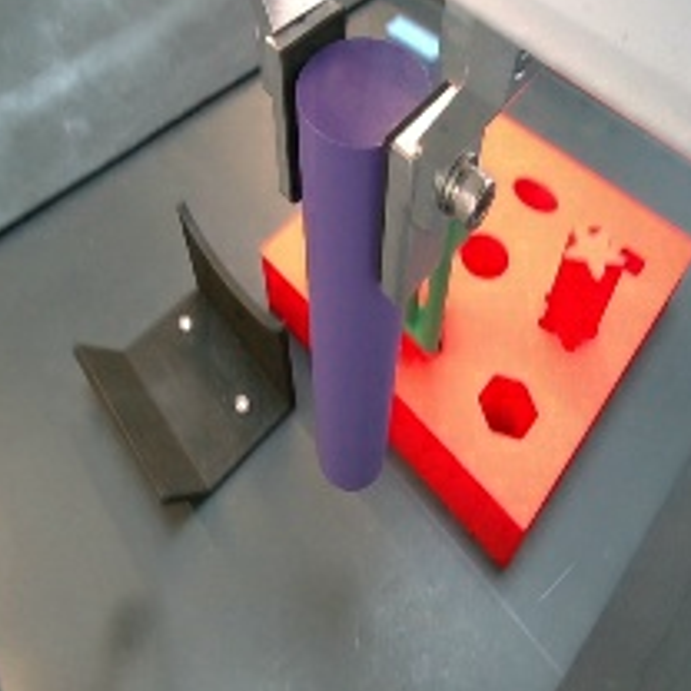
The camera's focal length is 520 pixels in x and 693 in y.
**Question:** For this image, determine the depth of the point at (430,360). Give it in centimeters. Leave out the unit.
**Answer:** 33.9

**Question:** For this image, determine the depth of the point at (470,632). Give it in centimeters. Leave out the unit.
**Answer:** 31.4

**Question:** For this image, determine the depth of the point at (91,367). Give it in centimeters. Leave out the unit.
**Answer:** 35.6

**Question:** For this image, determine the depth of the point at (204,48). Give it in centimeters. Leave out the unit.
**Answer:** 54.7

**Question:** For this image, determine the depth of the point at (44,659). Give it in centimeters. Leave out the unit.
**Answer:** 30.8

